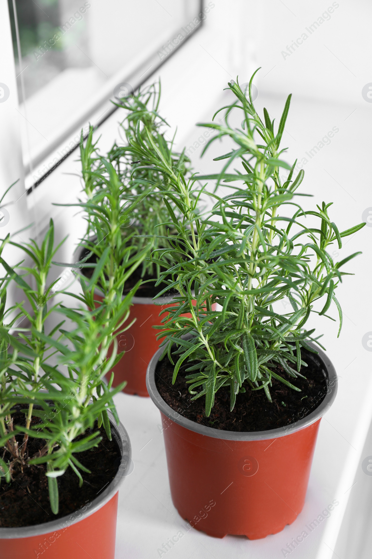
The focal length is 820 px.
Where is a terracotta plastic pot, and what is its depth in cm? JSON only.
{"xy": [240, 467], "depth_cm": 57.3}
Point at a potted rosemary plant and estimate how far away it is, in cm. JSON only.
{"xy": [246, 336], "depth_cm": 56.8}
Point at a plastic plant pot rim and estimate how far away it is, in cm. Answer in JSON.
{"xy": [245, 434], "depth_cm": 55.4}
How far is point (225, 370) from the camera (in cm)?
57.6
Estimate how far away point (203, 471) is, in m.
0.587
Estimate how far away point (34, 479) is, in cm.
53.5
